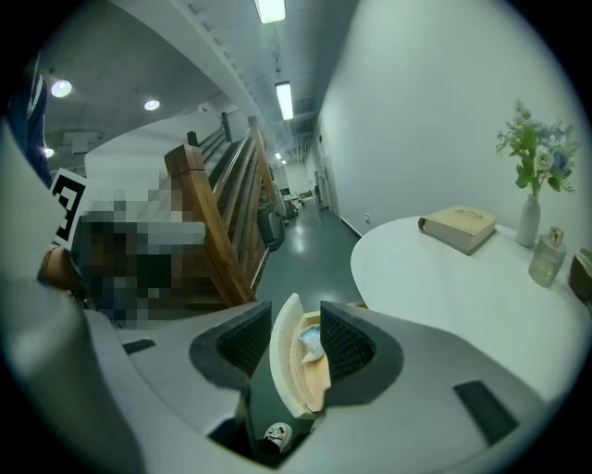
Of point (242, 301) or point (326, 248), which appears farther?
point (326, 248)

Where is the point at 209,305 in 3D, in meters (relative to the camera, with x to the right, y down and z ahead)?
(-0.785, 0.647, 1.076)

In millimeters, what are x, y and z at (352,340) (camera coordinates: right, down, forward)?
(32, 59, 64)

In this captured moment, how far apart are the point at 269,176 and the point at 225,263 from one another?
6.809 feet

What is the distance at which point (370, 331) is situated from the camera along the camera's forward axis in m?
0.06

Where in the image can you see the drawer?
(317, 376)

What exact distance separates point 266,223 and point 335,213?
1718 millimetres

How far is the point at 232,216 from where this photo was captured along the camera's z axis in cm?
125.0

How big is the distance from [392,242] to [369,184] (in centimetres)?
111.6

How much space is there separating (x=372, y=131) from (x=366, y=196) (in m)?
0.63

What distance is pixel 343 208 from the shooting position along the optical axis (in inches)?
90.56

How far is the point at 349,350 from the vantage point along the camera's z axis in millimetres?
65

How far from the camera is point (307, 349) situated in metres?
0.27

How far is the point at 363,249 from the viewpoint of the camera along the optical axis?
12.58 inches

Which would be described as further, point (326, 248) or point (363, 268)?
point (326, 248)

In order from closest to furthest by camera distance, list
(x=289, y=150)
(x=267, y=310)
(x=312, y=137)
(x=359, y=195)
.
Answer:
1. (x=267, y=310)
2. (x=359, y=195)
3. (x=312, y=137)
4. (x=289, y=150)

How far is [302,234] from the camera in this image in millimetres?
2478

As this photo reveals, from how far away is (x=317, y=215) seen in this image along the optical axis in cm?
343.8
